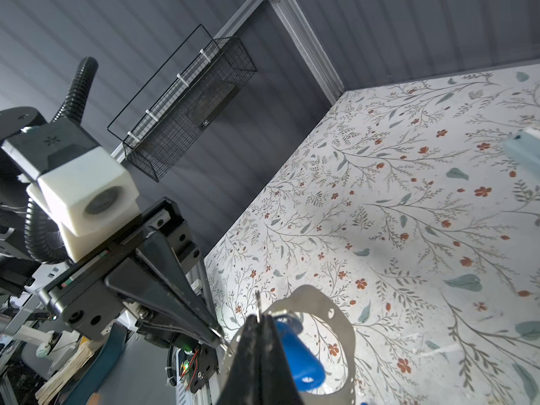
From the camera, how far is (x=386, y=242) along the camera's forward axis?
36.6 cm

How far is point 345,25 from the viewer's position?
0.61 meters

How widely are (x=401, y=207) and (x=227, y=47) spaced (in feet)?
1.90

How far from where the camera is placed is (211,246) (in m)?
0.81

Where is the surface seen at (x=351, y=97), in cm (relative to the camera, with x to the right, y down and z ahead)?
(25.4, -31.0, 71.4)

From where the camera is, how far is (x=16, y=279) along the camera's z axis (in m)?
0.36

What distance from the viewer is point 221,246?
0.71 m

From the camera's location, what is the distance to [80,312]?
142mm

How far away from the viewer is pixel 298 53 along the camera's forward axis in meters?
0.75

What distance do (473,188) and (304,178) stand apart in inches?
14.02

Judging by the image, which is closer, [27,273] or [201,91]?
[27,273]

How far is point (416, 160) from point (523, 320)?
258 millimetres

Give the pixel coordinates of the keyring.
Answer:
(336, 312)

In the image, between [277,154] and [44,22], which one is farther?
[277,154]

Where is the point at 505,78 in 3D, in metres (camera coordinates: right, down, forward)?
(0.396, -0.195, 0.395)

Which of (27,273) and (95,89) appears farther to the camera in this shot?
(95,89)

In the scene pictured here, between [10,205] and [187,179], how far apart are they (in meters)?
0.56

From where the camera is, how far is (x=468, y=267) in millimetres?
282
